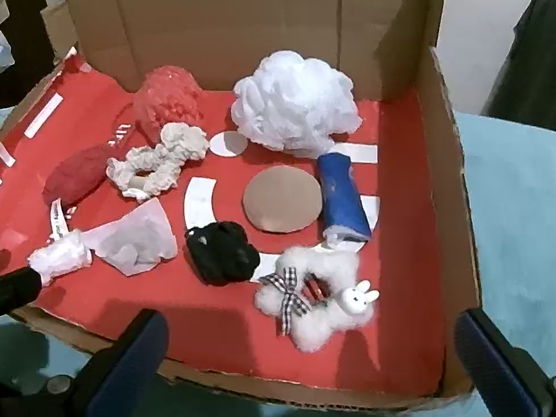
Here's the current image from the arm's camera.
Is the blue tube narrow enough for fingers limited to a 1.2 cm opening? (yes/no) no
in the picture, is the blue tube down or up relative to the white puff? down
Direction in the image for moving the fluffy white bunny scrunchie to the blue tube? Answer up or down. up
